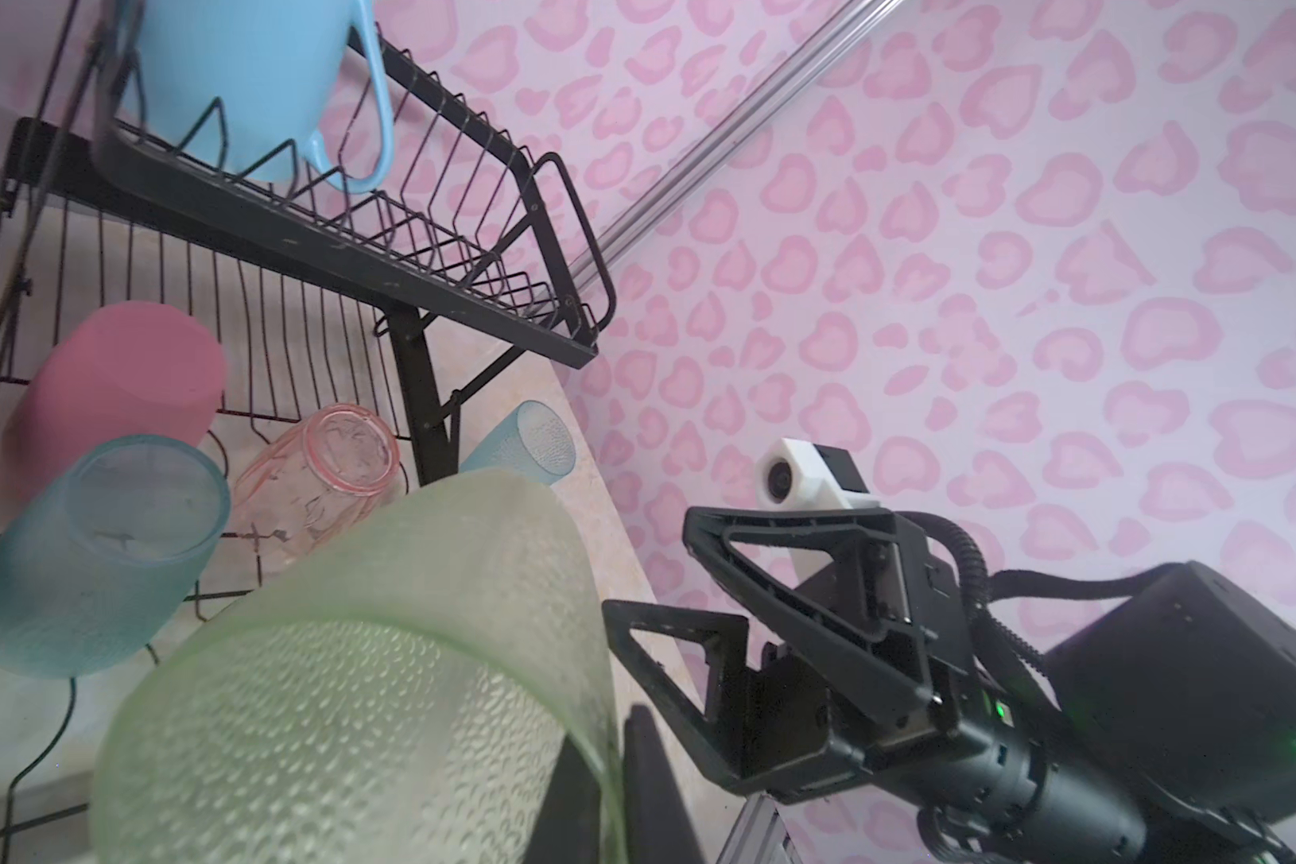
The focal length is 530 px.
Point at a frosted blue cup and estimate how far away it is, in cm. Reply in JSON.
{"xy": [84, 579], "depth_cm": 21.4}
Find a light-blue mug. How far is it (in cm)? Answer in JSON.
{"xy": [249, 19], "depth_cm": 21.4}
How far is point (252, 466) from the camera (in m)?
0.35
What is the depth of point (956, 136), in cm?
61.1
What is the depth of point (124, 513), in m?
0.22
